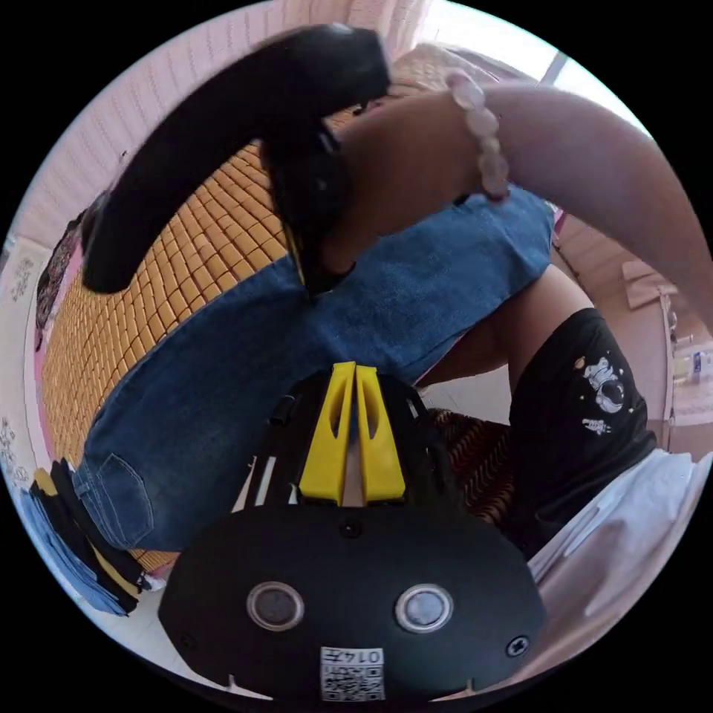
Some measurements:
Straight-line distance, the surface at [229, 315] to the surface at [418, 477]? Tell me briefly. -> About 229 mm.
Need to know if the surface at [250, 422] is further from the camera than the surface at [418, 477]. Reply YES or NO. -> YES
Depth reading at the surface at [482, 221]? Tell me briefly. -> Estimated at 232 mm.
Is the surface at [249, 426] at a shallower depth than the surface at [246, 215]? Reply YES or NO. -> YES
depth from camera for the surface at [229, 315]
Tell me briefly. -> About 198 mm from the camera.
